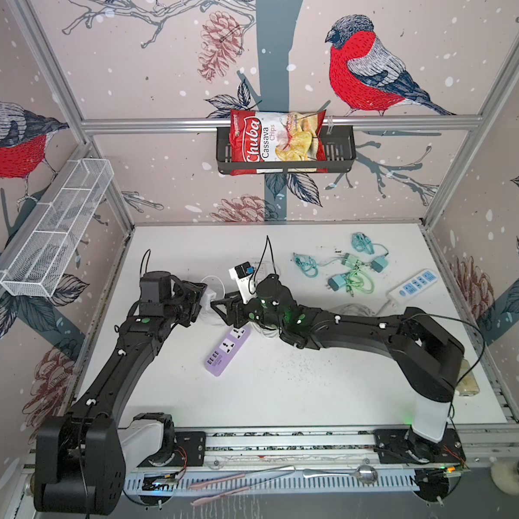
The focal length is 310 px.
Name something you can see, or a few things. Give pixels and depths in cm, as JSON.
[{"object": "white wire mesh basket", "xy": [42, 260], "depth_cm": 73.0}, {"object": "teal coiled cable", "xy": [307, 264], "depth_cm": 110.8}]
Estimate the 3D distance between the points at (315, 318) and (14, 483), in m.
0.764
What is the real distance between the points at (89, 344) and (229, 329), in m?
0.443
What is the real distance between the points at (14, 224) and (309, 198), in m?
0.919
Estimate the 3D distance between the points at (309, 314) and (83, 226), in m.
0.612
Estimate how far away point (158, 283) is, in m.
0.647
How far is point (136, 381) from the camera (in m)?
0.524
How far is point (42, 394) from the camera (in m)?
0.796
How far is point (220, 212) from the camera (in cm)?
126.0
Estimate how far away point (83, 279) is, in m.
0.989
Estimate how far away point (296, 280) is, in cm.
106.8
